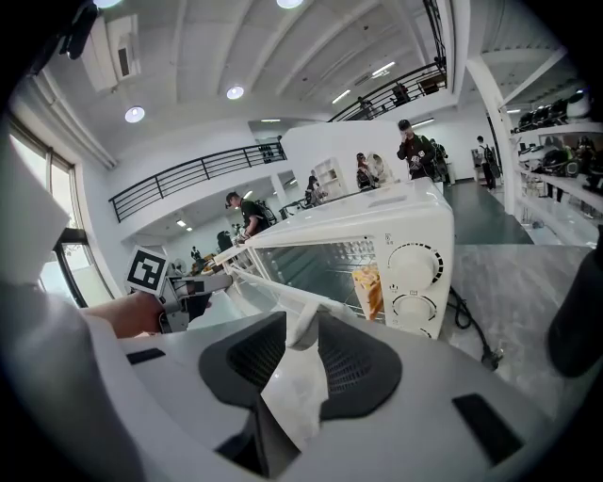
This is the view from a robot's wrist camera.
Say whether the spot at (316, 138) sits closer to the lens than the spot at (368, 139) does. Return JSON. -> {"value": false}
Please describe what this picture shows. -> A wide-angle view from a gripper shows a white countertop oven with an orange and yellow item by its opening, in a bright, high-ceilinged room where several people are standing.
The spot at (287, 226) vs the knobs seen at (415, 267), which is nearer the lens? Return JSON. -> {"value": "knobs seen at (415, 267)"}
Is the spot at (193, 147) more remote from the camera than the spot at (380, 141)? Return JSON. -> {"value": true}
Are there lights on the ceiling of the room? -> Yes, there are lights on the ceiling.
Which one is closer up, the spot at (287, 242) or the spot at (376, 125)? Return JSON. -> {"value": "spot at (287, 242)"}
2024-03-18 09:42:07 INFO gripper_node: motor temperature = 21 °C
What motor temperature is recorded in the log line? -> The recorded motor temperature is 21 °C.
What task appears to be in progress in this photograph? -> Handling a small countertop oven
